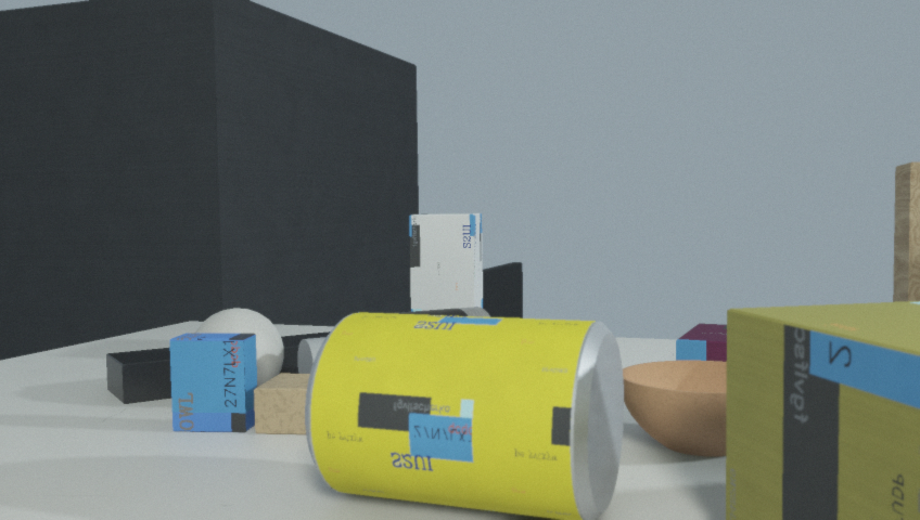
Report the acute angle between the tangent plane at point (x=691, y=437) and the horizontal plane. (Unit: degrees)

51

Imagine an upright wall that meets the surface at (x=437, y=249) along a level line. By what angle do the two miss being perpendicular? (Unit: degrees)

90

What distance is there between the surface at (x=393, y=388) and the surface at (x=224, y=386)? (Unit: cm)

17.2

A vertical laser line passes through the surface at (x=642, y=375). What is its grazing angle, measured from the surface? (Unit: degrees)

7

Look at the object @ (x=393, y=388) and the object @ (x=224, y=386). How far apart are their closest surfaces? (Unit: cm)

9.8

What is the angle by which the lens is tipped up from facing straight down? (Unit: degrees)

86

